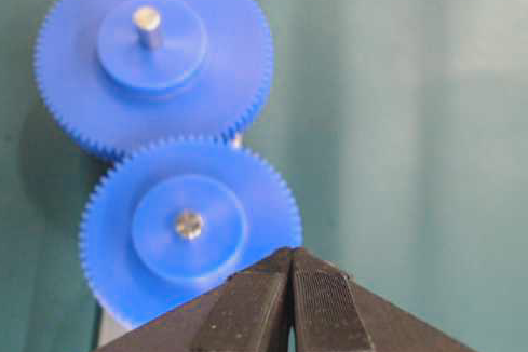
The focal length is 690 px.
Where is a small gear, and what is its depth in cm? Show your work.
Pixel: (190, 210)
Endpoints: (83, 265), (274, 170)
Apparent size = sqrt((274 - 83)^2 + (265 - 170)^2) = 213 px
Real size ≈ 9.8 cm
Depth = focal length * real size / apparent size = 690 * 9.8 / 213 = 31.7 cm
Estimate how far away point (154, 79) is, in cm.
34.3
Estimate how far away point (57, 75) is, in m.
0.355
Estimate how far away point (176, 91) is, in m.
0.350
